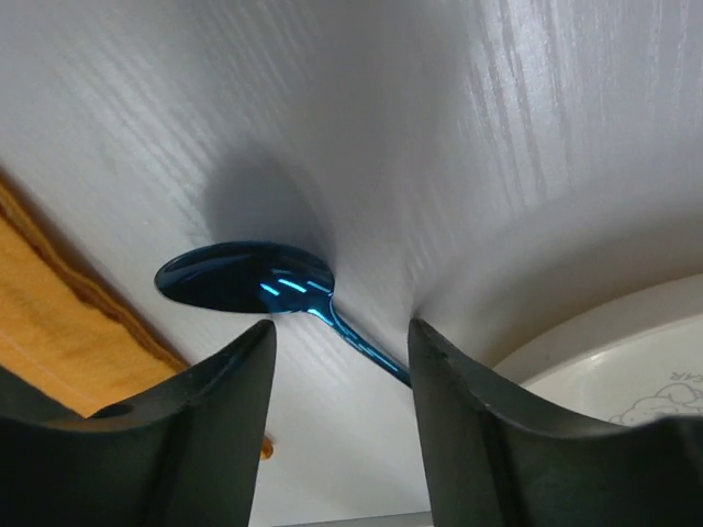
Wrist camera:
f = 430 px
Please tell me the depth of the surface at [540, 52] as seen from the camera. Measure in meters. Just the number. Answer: 0.086
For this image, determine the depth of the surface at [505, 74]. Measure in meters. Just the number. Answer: 0.090
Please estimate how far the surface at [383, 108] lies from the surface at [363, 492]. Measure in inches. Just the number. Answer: 9.9
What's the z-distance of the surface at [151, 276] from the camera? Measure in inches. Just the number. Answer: 5.4
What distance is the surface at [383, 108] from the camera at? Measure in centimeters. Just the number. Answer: 9.6
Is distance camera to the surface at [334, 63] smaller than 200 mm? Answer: Yes.
